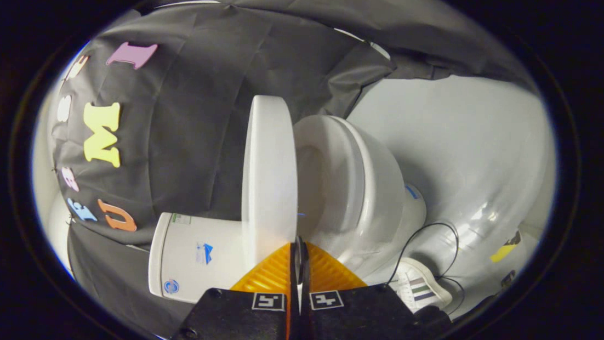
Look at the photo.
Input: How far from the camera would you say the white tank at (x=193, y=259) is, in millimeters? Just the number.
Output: 364
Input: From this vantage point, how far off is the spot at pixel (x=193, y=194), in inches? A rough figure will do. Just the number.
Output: 36
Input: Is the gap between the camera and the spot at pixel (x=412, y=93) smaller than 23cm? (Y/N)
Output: N
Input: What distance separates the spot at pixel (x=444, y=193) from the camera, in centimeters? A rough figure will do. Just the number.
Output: 35
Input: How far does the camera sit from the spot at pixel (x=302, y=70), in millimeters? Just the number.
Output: 763
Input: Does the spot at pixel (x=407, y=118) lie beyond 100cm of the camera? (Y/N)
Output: N
